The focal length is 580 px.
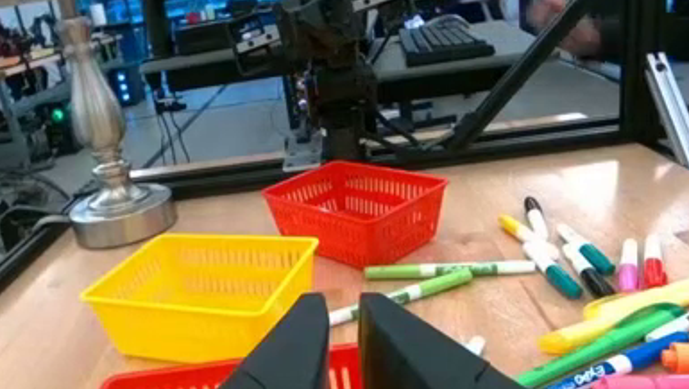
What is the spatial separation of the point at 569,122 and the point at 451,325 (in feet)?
1.656

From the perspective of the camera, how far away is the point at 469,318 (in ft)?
1.449

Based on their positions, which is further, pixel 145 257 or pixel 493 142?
pixel 493 142

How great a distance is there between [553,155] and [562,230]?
23.7 cm

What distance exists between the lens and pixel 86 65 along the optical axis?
0.633 m

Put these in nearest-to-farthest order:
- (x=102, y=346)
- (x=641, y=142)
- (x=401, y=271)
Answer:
(x=102, y=346) < (x=401, y=271) < (x=641, y=142)

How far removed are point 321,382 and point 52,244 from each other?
70.2 cm

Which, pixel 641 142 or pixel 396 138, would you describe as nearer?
pixel 641 142

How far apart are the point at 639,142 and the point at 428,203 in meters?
0.376

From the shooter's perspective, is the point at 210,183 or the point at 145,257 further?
the point at 210,183

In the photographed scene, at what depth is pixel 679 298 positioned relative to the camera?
16.22 inches

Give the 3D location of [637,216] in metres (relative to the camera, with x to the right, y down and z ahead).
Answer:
(0.273, 0.021, 0.575)

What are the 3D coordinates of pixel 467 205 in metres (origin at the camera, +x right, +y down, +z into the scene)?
(0.131, 0.012, 0.647)

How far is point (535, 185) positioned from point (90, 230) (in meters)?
0.512

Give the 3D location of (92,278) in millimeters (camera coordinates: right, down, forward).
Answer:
(-263, 88, 576)

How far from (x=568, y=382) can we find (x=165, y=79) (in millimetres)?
1035

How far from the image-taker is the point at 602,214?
0.589 metres

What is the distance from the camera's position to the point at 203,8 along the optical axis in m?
1.229

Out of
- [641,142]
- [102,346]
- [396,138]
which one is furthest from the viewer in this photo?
[396,138]

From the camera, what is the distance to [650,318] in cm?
37.8

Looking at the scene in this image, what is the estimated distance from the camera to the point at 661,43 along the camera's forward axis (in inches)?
28.81

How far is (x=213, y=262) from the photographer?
490 millimetres

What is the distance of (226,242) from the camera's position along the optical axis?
482 millimetres
